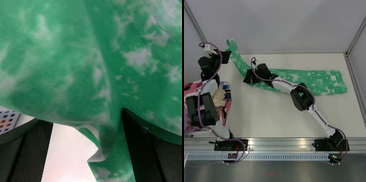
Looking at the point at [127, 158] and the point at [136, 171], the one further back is the point at [127, 158].
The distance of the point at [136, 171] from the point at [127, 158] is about 3.3 centimeters.
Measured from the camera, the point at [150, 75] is 13.8 centimeters away.
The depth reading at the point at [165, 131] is 8.9 centimeters.
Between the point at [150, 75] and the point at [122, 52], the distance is 3.4 centimeters.
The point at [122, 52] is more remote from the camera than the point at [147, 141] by 5.6 centimeters.
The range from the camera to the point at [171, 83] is 13.1 centimeters.
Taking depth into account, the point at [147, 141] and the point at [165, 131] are 1.2 centimeters apart.
